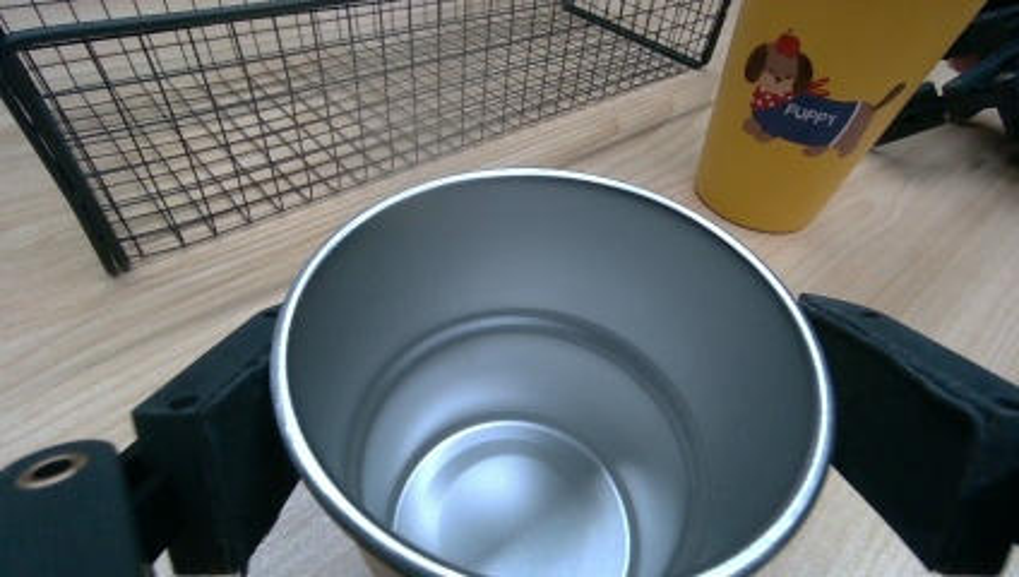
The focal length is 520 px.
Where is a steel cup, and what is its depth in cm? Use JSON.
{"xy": [546, 385], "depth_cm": 11.5}
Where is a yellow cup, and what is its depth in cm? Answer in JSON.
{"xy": [830, 109], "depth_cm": 19.1}
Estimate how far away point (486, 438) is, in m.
0.118
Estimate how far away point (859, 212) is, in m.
0.259
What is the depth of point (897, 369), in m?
0.068
